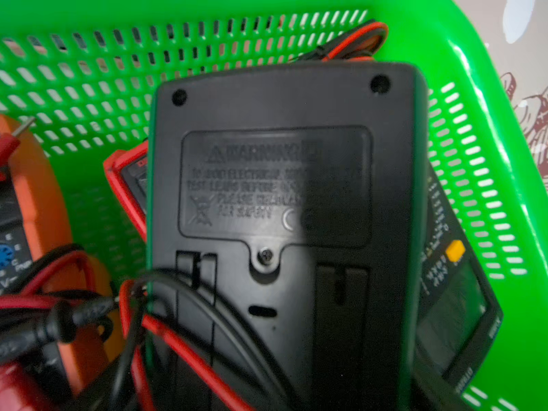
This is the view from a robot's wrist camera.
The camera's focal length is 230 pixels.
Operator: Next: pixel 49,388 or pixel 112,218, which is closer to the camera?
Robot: pixel 49,388
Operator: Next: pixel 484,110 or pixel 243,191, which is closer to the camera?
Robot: pixel 243,191
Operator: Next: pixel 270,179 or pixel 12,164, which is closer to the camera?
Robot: pixel 270,179
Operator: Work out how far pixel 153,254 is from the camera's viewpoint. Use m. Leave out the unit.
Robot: 0.071
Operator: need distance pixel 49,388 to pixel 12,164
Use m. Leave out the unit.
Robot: 0.077
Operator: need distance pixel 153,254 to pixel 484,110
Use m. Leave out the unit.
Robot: 0.204
